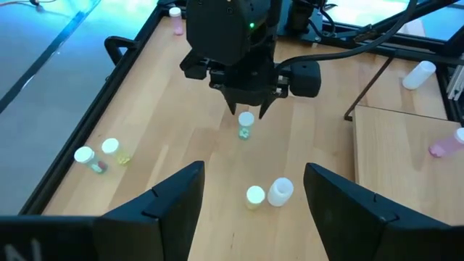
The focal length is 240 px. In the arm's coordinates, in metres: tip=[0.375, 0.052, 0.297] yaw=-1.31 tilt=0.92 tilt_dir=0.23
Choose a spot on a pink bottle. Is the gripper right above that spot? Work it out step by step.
Pink bottle: at (448, 145)
Where the gripper would land: (233, 249)
Gap right in the picture ≈ 0.350 m
Gap up in the picture ≈ 0.147 m
Picture right, in the arm's axes = (cos(yaw), sin(yaw)) = (cos(-1.31), sin(-1.31)) = (0.258, -0.966)
Picture up, in the arm's axes = (-sin(yaw), cos(yaw)) = (0.966, 0.258)
Move = gap right × picture right + gap up × picture up = 0.350 × (0.258, -0.966) + 0.147 × (0.966, 0.258) = (0.232, -0.300) m
Target = tip + move = (0.375, 0.052) + (0.232, -0.300) = (0.607, -0.248) m
Distance to move = √(0.232² + (-0.300)²) = 0.379 m
Lined up (within 0.02 m)? 0.379 ≥ 0.02, so no
